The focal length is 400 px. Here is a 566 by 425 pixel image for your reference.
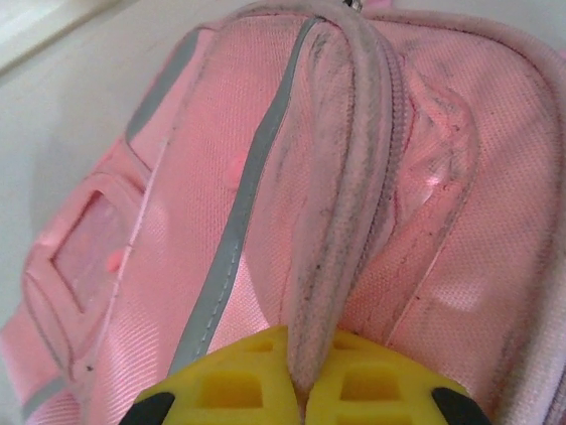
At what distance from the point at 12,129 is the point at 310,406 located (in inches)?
20.06

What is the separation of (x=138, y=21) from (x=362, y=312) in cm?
46.2

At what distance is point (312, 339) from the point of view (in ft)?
0.237

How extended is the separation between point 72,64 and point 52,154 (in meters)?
0.111

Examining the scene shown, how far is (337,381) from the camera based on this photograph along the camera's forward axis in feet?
0.224

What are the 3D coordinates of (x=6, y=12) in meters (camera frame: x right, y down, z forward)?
(-0.307, -0.223, 0.440)

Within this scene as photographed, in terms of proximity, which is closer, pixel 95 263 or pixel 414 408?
pixel 414 408

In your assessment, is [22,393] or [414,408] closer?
[414,408]

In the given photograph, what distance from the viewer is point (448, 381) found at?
0.067m

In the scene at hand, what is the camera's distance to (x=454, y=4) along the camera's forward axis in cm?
34.2

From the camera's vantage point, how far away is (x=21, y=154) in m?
0.434

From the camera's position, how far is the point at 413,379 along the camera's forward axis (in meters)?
0.067

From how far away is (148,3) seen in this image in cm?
44.6

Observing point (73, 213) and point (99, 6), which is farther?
point (99, 6)

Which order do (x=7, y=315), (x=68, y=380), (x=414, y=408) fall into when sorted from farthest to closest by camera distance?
(x=7, y=315), (x=68, y=380), (x=414, y=408)

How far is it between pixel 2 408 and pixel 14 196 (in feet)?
0.658

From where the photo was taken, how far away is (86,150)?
41.0 cm

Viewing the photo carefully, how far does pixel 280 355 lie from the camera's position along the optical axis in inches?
3.04

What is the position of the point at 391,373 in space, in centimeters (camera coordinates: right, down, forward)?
(1.9, 2.8, 7.0)

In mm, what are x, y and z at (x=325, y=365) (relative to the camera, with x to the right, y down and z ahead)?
(8, 28, 73)

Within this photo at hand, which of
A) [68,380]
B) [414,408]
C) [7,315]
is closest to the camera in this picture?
[414,408]

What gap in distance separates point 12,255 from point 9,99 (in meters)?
0.192

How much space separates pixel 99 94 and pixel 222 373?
0.431 meters
